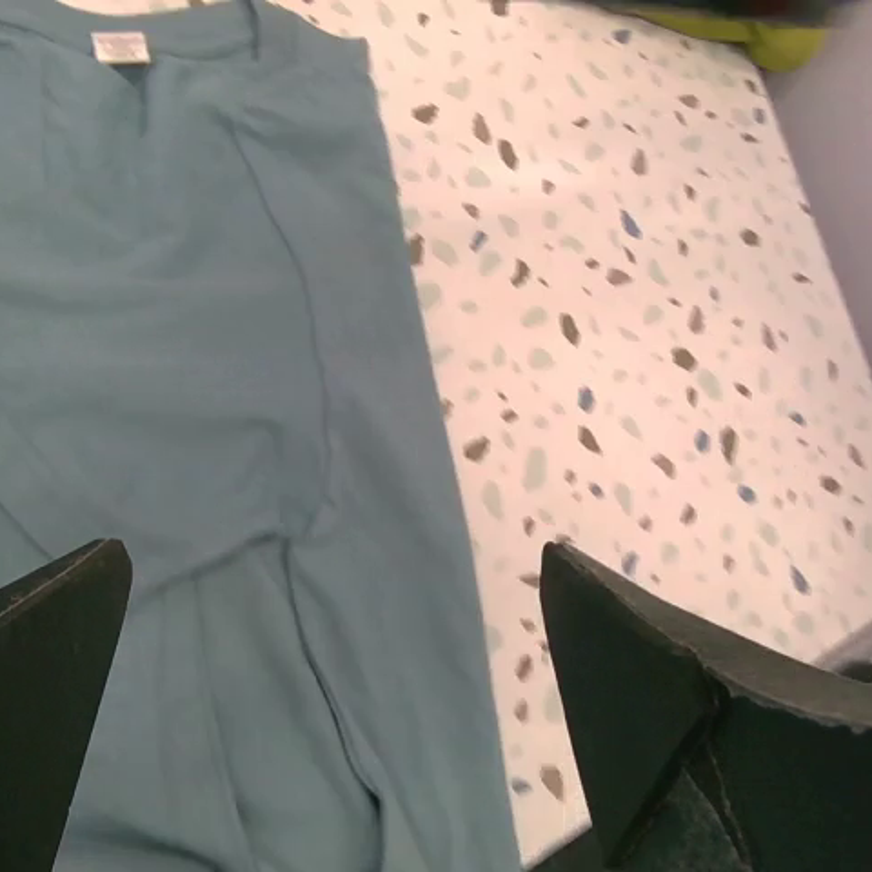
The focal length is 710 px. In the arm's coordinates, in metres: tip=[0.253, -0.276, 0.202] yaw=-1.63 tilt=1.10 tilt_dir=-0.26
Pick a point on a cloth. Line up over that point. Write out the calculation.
Cloth: at (118, 282)
Spot straight below the gripper: (186, 581)
Offset right in the picture ~ -0.040 m
Offset up in the picture ~ 0.137 m
Picture right, in the arm's axes = (cos(yaw), sin(yaw)) = (cos(-1.63), sin(-1.63)) = (-0.059, -0.998)
Picture up, in the arm's axes = (-sin(yaw), cos(yaw)) = (0.998, -0.059)
Move = offset right * picture right + offset up * picture up = -0.040 * (-0.059, -0.998) + 0.137 * (0.998, -0.059) = (0.139, 0.032) m
Goal = tip + move = (0.253, -0.276) + (0.139, 0.032) = (0.392, -0.244) m
Distance to move = sqrt(0.139**2 + 0.032**2) = 0.143 m
Already lined up (within 0.02 m)? 0.143 >= 0.02, so no
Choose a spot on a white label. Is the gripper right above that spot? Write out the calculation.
White label: at (111, 46)
Spot straight below the gripper: (186, 581)
Offset right in the picture ~ -0.055 m
Offset up in the picture ~ 0.262 m
Picture right, in the arm's axes = (cos(yaw), sin(yaw)) = (cos(-1.63), sin(-1.63)) = (-0.059, -0.998)
Picture up, in the arm's axes = (-sin(yaw), cos(yaw)) = (0.998, -0.059)
Move = offset right * picture right + offset up * picture up = -0.055 * (-0.059, -0.998) + 0.262 * (0.998, -0.059) = (0.265, 0.039) m
Goal = tip + move = (0.253, -0.276) + (0.265, 0.039) = (0.518, -0.237) m
Distance to move = sqrt(0.265**2 + 0.039**2) = 0.268 m
Lined up (within 0.02 m)? 0.268 >= 0.02, so no
